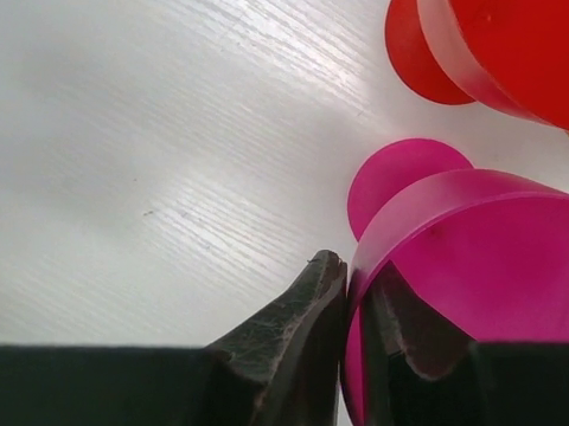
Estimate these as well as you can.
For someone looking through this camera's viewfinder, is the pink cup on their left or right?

right

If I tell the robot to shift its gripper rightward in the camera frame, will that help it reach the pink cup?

yes

